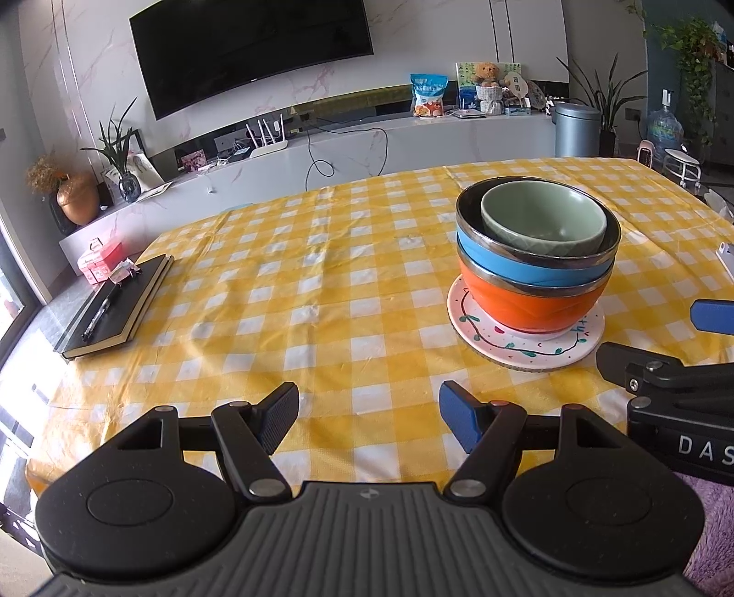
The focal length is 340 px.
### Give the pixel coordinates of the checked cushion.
checked cushion not visible

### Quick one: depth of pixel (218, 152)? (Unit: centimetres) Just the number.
166.5

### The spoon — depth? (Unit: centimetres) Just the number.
no spoon in view

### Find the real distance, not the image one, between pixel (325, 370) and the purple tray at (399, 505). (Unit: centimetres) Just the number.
not in this picture

